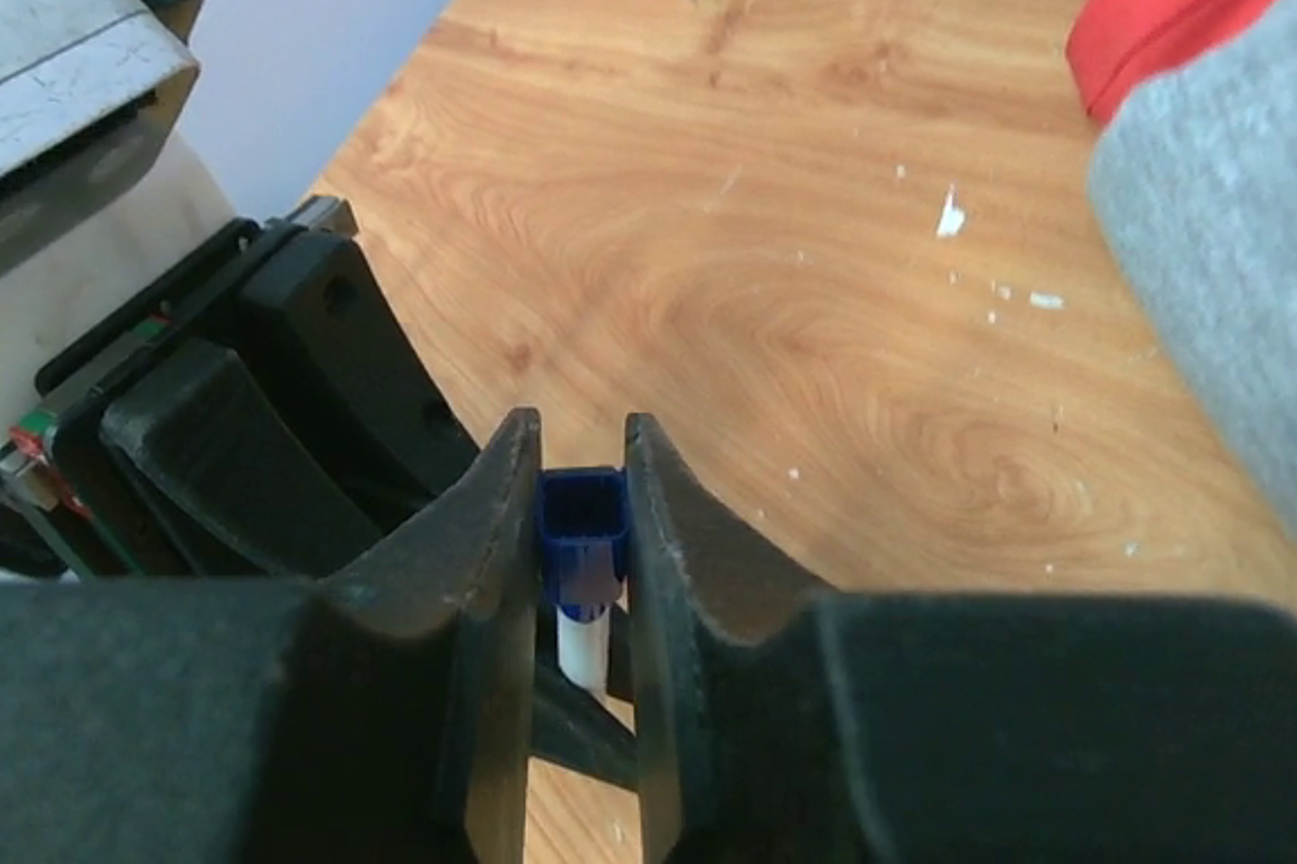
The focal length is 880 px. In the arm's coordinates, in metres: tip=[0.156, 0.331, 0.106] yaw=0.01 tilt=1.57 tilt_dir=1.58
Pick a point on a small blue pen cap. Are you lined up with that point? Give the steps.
Small blue pen cap: at (580, 501)
Spot straight below the gripper: (841, 616)
Gap right in the picture ~ 0.009 m (as if seen from straight overhead; perspective puts the point's pixel left of the landing spot)
Gap up in the picture ~ -0.017 m (as if seen from straight overhead; perspective puts the point's pixel above the landing spot)
Picture right, in the arm's axes = (cos(yaw), sin(yaw)) = (cos(0.01), sin(0.01)) = (1.000, 0.010)
Picture up, in the arm's axes = (-sin(yaw), cos(yaw)) = (-0.010, 1.000)
Move = gap right * picture right + gap up * picture up = 0.009 * (1.000, 0.010) + (-0.017) * (-0.010, 1.000) = (0.009, -0.017) m
New position = tip + move = (0.156, 0.331) + (0.009, -0.017) = (0.165, 0.314) m
Distance to move = sqrt(0.009**2 + (-0.017)**2) = 0.019 m
Lined up (within 0.02 m)? 0.019 < 0.02, so yes
